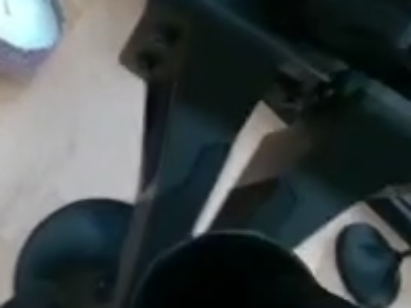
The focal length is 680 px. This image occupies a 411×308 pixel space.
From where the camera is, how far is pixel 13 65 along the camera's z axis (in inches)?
14.67

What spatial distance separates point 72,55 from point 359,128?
12.29 inches

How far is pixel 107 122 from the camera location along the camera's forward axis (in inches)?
16.91

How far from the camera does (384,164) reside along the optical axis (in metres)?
0.150

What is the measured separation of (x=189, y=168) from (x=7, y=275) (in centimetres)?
22.8

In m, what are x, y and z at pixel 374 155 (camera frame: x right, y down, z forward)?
(0.034, 0.001, 0.149)

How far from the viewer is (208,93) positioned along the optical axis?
14.6 centimetres

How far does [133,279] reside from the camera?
147mm

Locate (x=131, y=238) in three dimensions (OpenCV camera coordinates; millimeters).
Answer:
(-17, 19, 150)

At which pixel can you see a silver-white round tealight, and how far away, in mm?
[9,17], 364 mm

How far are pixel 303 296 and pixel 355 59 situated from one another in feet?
0.235

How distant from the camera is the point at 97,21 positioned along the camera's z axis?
0.457 meters

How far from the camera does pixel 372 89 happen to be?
0.148 m

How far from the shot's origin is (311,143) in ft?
0.503
